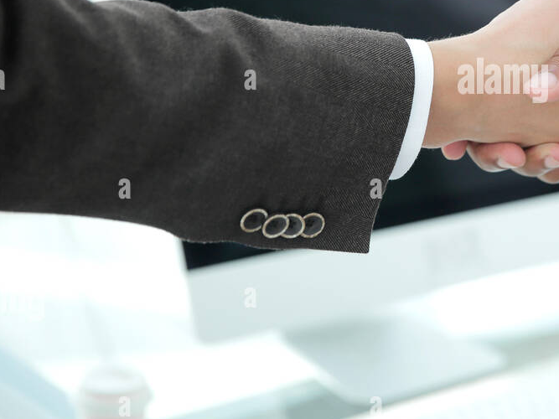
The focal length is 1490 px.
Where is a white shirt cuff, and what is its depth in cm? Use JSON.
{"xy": [416, 107], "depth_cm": 103.5}
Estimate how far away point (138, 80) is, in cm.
93.6
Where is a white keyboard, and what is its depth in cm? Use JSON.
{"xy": [512, 415], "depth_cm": 114.9}
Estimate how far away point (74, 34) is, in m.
0.927
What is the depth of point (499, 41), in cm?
114.3
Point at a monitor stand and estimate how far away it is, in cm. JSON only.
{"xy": [390, 359], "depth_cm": 124.0}
